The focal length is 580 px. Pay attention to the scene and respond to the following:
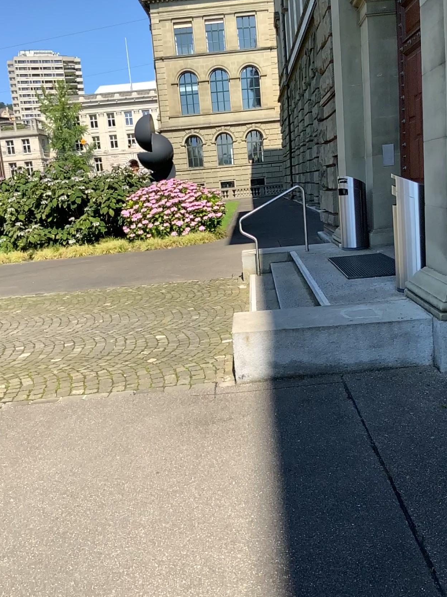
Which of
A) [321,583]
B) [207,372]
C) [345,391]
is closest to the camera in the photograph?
[321,583]

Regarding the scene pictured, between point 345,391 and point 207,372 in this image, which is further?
point 207,372

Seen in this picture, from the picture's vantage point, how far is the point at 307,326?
4328 mm

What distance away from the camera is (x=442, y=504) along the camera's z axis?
8.56 feet

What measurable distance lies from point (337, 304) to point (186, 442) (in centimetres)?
192

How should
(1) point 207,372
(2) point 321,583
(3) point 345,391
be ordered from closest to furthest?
(2) point 321,583
(3) point 345,391
(1) point 207,372

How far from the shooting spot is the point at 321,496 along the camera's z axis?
9.14ft

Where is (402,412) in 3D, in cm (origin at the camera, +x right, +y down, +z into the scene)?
(110, 70, 355)

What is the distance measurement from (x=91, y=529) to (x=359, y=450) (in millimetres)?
1449

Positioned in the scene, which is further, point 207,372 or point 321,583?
point 207,372

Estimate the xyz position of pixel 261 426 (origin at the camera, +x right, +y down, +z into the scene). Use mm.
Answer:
(240, 796, 3618)

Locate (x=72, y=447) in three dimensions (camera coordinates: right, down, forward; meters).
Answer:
(-0.93, 0.92, 3.59)

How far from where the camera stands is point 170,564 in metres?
2.44

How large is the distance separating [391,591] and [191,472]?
51.4 inches

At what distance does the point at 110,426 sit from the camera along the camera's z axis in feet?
12.7

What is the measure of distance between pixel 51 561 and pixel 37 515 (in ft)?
1.34

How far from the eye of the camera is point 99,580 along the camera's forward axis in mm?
2388

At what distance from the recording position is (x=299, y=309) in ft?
15.1

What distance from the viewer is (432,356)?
13.7ft

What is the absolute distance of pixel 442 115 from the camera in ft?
13.6

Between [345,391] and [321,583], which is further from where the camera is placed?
[345,391]

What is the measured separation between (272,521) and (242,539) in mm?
178

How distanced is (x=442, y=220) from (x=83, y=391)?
3148 millimetres
